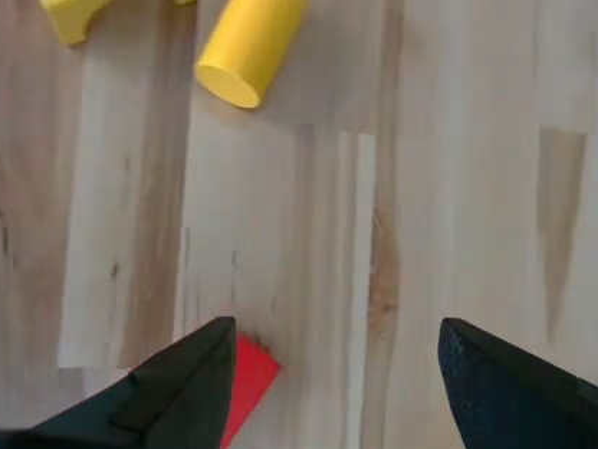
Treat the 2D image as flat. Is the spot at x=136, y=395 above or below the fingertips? below
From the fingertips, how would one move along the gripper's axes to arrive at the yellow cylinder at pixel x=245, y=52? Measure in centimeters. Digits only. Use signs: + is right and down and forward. [-3, -7, 10]
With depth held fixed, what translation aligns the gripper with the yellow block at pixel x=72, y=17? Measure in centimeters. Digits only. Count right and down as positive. [-10, -8]
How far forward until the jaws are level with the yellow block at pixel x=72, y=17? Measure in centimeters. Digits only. 10
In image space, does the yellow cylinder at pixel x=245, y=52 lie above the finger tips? yes
